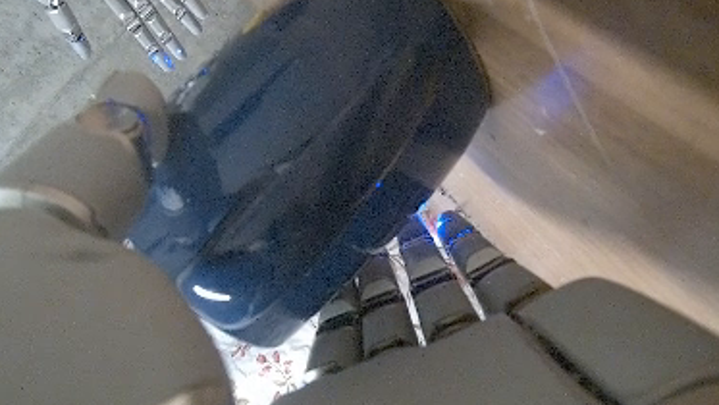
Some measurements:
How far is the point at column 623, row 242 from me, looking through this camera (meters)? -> about 0.132 m
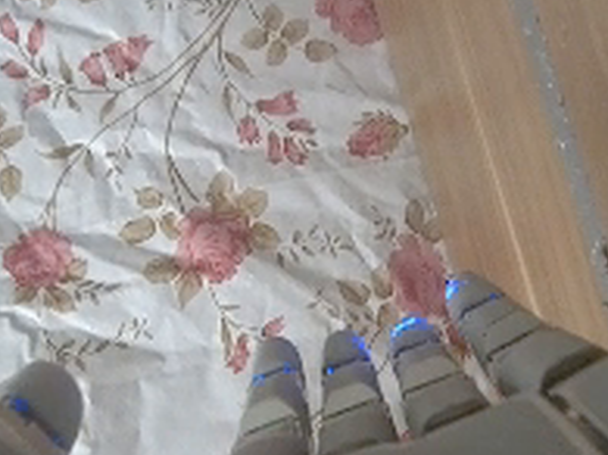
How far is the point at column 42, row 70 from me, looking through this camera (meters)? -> about 0.552 m
